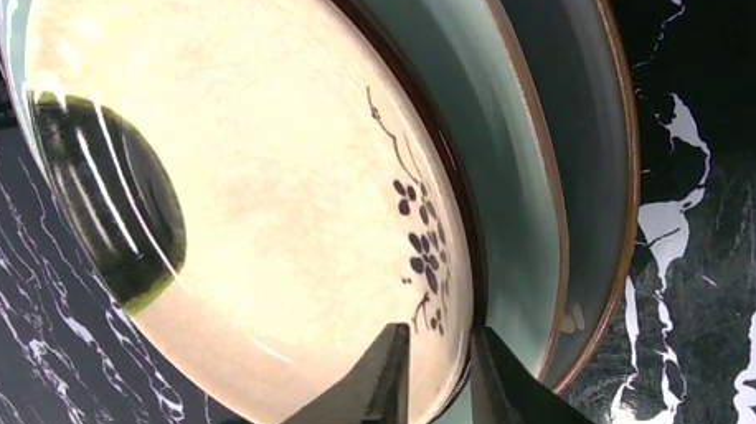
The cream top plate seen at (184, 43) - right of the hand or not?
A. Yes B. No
B.
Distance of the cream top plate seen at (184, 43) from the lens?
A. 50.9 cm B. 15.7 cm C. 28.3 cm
B.
